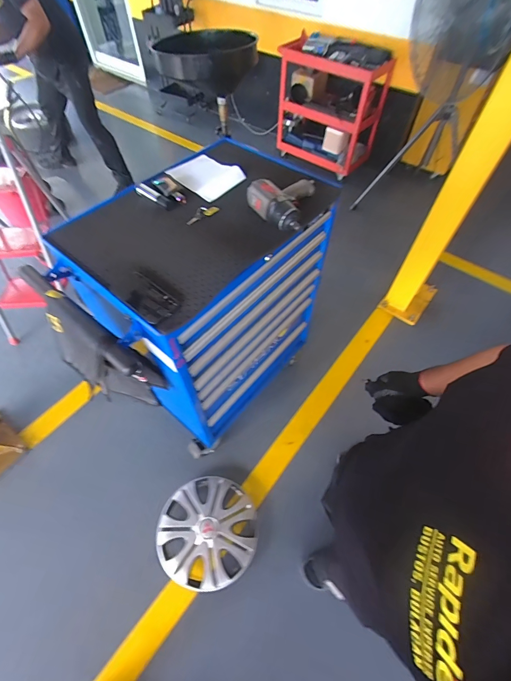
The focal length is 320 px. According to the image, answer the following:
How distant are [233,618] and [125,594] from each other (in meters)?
0.509

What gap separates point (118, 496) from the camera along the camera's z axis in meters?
1.506

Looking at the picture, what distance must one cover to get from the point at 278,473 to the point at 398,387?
858 millimetres

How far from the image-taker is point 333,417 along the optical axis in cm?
165.4

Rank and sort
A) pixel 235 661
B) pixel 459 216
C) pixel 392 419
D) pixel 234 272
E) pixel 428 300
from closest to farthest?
pixel 234 272 → pixel 392 419 → pixel 235 661 → pixel 459 216 → pixel 428 300

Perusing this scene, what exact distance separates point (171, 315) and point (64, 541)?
4.373 feet

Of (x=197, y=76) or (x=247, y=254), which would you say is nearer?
(x=247, y=254)

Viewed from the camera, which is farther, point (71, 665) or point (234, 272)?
point (71, 665)

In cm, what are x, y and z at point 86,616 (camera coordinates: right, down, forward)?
(-67.7, 111.0, 129.1)

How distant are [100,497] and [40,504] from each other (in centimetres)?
23.7

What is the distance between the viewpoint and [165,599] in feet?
3.841

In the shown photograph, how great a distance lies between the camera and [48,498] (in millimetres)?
1424

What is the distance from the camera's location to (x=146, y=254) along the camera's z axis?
759 millimetres

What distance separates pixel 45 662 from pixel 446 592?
1.647 m

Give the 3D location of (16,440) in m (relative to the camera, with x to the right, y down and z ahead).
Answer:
(-1.148, 0.479, 1.546)

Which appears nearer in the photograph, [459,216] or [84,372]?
[84,372]

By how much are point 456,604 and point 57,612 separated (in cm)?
165.6

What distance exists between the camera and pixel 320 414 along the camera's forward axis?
165.0 centimetres

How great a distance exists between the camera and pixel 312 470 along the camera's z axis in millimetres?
1487

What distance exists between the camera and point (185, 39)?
5.407ft

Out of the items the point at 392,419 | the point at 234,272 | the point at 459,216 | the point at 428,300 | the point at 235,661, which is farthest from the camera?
the point at 428,300

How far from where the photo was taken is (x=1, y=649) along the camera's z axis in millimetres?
1154

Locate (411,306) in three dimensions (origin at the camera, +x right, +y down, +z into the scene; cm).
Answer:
(108.2, -23.3, 222.4)
